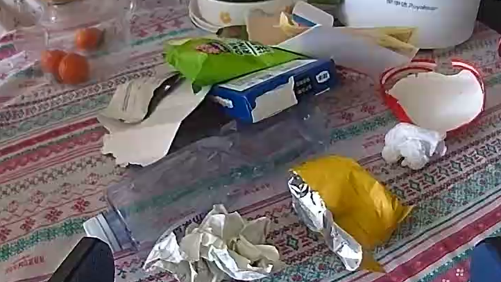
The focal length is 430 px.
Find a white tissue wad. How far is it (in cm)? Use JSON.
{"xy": [412, 146], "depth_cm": 37.6}
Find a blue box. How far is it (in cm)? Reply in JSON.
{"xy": [277, 87], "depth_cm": 34.3}
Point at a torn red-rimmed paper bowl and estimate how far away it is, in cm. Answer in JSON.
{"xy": [436, 95], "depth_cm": 48.3}
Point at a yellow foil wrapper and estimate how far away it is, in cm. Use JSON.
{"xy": [348, 202], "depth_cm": 32.6}
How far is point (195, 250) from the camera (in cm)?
27.3
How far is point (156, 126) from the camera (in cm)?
37.2
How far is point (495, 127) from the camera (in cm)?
44.0
